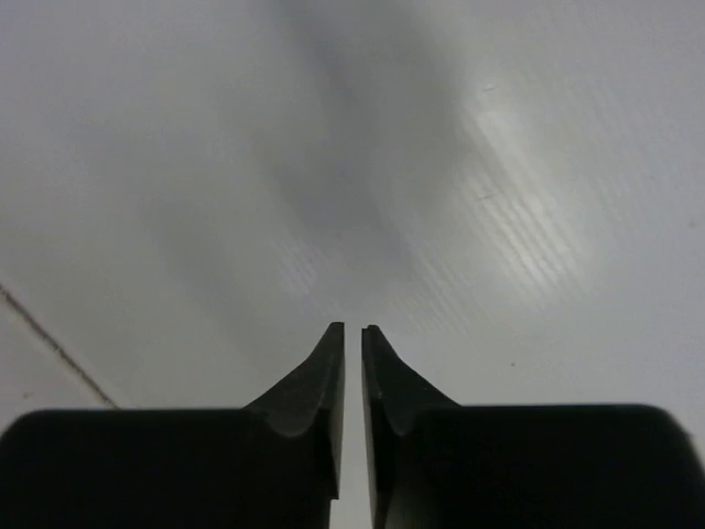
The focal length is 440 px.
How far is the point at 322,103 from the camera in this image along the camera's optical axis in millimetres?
201

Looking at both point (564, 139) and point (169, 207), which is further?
point (169, 207)

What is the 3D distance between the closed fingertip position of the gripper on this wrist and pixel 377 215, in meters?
0.084

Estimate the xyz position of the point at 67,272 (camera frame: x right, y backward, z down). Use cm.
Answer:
(-17.2, -25.2, 0.2)

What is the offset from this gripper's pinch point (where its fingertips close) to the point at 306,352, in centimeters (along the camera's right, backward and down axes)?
(-2.8, -10.1, 2.6)

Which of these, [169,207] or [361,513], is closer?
[169,207]

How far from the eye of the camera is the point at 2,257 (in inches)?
10.00

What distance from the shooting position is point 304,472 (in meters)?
0.057

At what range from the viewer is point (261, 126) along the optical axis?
20.8cm

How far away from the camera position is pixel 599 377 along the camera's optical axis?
23.1cm

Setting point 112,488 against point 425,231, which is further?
point 425,231

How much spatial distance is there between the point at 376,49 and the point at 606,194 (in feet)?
0.407

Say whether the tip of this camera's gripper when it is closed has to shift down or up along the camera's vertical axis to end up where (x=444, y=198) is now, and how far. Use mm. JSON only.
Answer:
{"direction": "up", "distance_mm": 56}

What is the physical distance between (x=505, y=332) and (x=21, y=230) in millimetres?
277

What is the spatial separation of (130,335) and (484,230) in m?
0.215

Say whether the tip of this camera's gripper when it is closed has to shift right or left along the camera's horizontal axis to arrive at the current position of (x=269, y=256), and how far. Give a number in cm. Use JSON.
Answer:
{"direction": "left", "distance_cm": 4.6}

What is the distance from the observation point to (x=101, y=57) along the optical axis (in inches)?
8.15

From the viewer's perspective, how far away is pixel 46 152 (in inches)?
8.95

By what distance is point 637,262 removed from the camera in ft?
0.681

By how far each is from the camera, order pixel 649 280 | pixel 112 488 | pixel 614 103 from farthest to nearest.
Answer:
pixel 649 280 > pixel 614 103 > pixel 112 488

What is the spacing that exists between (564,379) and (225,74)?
0.765 ft

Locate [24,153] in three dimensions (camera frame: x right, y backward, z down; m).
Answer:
(-0.180, -0.229, -0.062)

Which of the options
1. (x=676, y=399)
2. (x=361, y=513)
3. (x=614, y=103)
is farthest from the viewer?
(x=361, y=513)

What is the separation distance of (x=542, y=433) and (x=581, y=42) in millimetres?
198

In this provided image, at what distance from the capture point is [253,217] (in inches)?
8.86

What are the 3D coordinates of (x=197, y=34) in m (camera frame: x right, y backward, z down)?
(-0.075, -0.198, -0.108)

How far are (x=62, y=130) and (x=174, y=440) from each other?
0.251m
